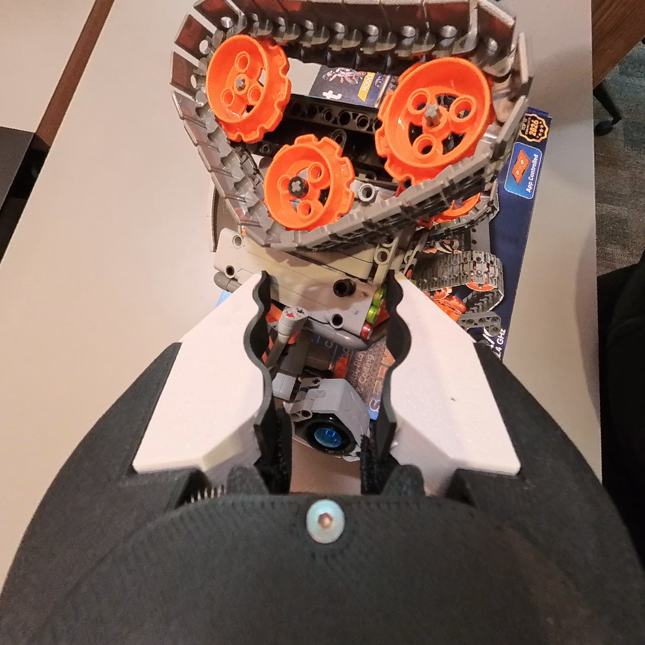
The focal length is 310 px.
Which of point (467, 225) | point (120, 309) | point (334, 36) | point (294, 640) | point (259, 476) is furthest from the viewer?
point (120, 309)

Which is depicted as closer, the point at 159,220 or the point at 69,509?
the point at 69,509

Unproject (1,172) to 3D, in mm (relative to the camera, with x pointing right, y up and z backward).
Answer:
(-320, 152, -307)

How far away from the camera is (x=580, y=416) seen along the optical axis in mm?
291

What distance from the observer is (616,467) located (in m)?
0.288

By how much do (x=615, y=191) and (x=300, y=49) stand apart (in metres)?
2.002

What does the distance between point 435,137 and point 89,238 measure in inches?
13.26

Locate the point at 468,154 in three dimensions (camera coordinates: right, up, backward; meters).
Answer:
(0.044, 0.052, -0.090)

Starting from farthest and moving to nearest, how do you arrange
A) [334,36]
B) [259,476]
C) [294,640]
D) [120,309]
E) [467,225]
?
[120,309] > [467,225] > [334,36] > [259,476] > [294,640]

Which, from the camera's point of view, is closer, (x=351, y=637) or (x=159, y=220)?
(x=351, y=637)

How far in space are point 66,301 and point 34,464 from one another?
0.138m

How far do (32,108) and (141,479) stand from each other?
457 mm

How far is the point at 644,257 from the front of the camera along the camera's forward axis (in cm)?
28.8

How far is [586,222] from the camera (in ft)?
1.063

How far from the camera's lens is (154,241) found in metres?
0.304

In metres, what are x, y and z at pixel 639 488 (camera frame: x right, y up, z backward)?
(0.268, -0.138, -0.266)

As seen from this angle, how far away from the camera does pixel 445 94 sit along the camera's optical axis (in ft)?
0.299

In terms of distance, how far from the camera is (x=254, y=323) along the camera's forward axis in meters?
0.100

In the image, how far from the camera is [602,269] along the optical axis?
1.353 m

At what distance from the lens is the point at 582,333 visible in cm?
30.4

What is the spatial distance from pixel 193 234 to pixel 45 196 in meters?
0.152

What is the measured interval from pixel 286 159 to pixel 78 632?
0.396 feet

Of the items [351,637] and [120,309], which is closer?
[351,637]
